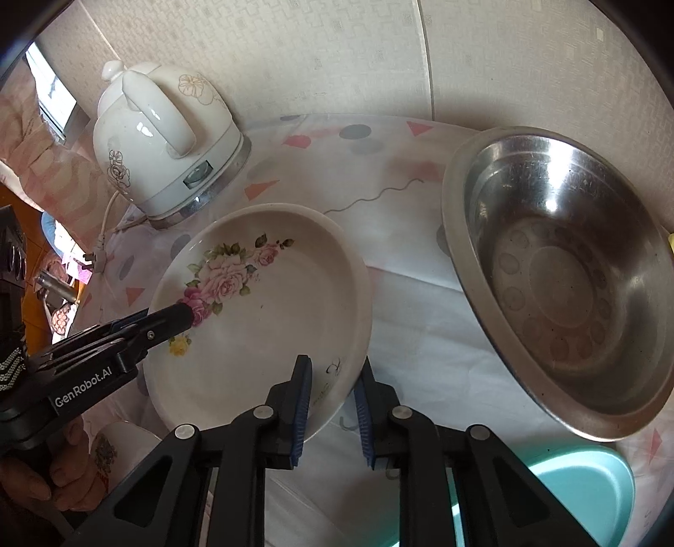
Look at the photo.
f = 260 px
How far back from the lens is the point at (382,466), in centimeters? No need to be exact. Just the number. 6
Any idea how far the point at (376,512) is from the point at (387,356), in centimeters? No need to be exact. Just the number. 8
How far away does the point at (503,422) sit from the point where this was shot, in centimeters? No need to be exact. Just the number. 10
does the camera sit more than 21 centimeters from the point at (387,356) No
